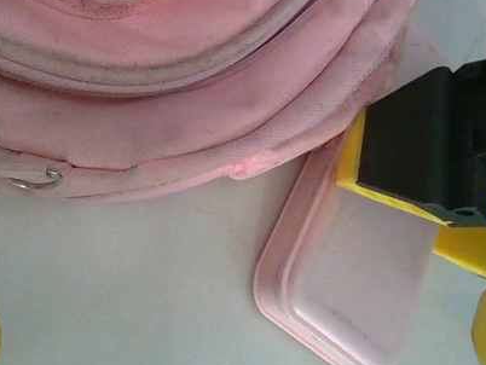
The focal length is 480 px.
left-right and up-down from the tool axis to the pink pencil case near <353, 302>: right 6 cm and down 10 cm
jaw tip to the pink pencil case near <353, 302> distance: 16 cm
